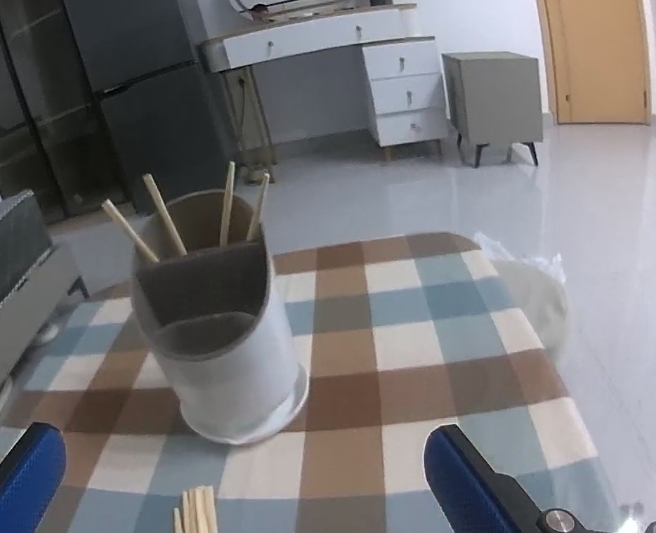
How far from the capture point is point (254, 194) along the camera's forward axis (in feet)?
6.336

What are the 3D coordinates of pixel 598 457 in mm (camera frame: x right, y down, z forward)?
(219, 138, 266)

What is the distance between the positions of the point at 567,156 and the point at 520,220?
32.15 inches

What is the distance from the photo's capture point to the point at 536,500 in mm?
250

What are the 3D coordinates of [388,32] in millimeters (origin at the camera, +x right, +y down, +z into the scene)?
(300, -1013, 1687)

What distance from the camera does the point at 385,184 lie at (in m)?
1.786

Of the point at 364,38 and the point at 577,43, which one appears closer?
the point at 364,38

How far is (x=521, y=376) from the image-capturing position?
1.163ft

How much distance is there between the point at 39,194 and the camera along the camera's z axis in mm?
1924

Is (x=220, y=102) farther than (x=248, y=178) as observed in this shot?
No

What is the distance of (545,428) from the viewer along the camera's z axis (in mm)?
301

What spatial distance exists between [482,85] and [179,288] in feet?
5.553

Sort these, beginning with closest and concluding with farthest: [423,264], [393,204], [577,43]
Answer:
[423,264] < [393,204] < [577,43]

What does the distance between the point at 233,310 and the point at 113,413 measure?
18.4 centimetres

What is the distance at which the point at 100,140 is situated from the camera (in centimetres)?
183.2

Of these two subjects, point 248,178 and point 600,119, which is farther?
point 600,119

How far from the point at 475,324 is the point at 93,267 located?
157.1cm

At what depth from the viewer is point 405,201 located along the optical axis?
1605 millimetres

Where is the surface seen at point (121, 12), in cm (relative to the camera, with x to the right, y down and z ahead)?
(-80.7, -110.7, 145.3)

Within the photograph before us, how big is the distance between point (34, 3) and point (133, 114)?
0.826m

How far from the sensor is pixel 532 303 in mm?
698

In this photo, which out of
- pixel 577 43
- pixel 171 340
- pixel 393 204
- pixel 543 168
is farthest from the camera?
pixel 577 43

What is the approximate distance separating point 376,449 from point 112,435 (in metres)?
0.246
